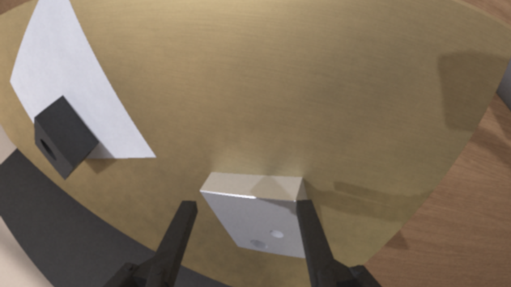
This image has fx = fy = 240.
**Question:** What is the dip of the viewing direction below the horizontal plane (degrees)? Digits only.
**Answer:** 44

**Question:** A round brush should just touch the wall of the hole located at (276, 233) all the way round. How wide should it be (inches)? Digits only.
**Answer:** 0.5

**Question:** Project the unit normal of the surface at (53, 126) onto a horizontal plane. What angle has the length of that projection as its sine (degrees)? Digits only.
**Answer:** 90

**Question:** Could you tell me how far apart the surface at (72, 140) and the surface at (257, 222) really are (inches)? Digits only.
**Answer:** 10.1

